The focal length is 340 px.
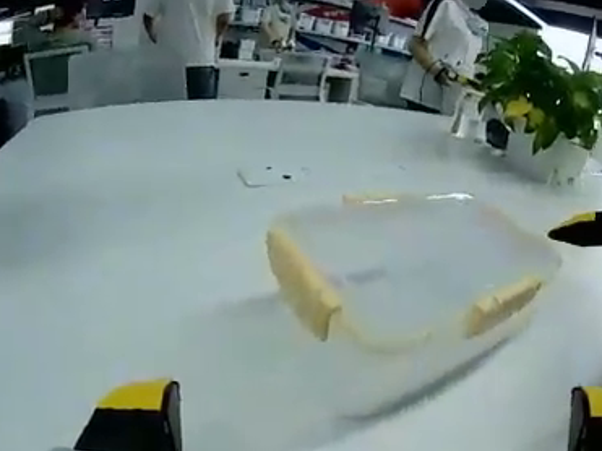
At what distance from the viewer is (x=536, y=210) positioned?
45.3 centimetres

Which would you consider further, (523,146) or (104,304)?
(523,146)

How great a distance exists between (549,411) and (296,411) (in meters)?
0.155

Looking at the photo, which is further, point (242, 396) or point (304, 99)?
point (304, 99)

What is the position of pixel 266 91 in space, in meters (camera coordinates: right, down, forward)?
(-0.348, -1.190, 2.940)

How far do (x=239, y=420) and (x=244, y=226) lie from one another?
0.637ft

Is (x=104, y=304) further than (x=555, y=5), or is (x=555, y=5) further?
(x=555, y=5)

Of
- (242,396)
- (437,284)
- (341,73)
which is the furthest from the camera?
(341,73)

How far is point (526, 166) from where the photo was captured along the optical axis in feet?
2.073

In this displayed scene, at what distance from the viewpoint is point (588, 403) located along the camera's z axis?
0.064 m

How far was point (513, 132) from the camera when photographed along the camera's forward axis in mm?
650

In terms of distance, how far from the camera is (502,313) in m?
0.147

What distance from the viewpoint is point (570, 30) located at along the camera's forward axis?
12.182ft

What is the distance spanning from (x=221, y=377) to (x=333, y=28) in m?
5.389

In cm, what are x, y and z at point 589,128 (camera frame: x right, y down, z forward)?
(58.9, -21.3, 51.0)

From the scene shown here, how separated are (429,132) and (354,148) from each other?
398 mm

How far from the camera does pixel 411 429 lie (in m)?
0.150

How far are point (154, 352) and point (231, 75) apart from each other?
2918 mm

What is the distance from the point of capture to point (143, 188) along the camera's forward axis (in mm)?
369

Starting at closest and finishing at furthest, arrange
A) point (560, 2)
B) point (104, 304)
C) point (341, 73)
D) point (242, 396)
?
point (242, 396)
point (104, 304)
point (341, 73)
point (560, 2)

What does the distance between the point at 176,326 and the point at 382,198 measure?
158 millimetres

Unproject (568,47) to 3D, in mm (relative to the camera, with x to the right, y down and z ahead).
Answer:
(4167, -3035, 3790)

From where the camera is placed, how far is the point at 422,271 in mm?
277
